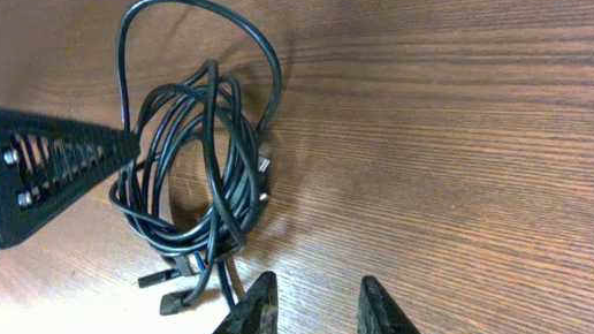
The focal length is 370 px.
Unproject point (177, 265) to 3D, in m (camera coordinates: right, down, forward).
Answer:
(-0.087, 0.072, 0.280)

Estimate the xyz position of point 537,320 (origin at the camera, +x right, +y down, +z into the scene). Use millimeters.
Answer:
(102, 65, 152)

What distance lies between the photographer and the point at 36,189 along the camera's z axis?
0.628 feet

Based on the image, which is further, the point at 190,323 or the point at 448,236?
the point at 190,323

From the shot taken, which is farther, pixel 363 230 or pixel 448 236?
pixel 363 230

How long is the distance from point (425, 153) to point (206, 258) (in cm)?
15.1

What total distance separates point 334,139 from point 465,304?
0.11 meters

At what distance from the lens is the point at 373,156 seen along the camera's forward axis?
21.1cm

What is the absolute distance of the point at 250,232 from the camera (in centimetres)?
25.8

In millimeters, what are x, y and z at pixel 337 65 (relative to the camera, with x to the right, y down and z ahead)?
(26, -65, 235)

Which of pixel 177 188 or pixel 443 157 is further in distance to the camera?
pixel 177 188

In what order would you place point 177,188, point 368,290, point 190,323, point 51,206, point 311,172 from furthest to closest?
point 177,188
point 190,323
point 311,172
point 51,206
point 368,290

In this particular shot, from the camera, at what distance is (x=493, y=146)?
17.2cm

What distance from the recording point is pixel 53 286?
1.381ft

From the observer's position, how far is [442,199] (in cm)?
18.3

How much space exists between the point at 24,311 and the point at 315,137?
435 mm

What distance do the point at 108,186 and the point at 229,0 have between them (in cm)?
21.7

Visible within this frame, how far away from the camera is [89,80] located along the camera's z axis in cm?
45.1

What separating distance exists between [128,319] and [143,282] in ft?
0.17

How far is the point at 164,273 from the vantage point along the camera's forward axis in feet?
0.97

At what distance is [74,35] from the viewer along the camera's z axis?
49.9 centimetres

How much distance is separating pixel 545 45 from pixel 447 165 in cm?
7.1

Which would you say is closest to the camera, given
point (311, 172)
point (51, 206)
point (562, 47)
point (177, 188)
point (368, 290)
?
point (368, 290)
